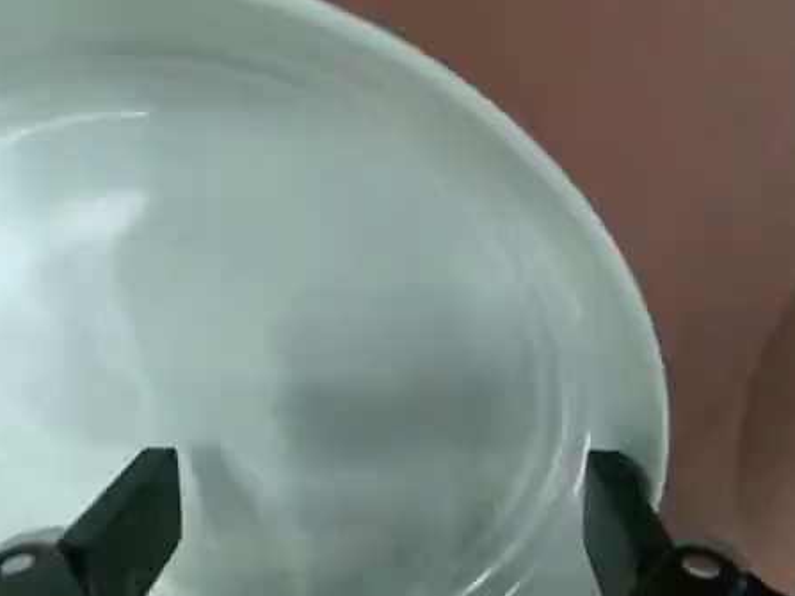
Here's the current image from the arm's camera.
Question: Before grasping the green plate at (296,207), what lateral and vertical alignment move is needed? (Unit: m)
Answer: left by 0.016 m / up by 0.058 m

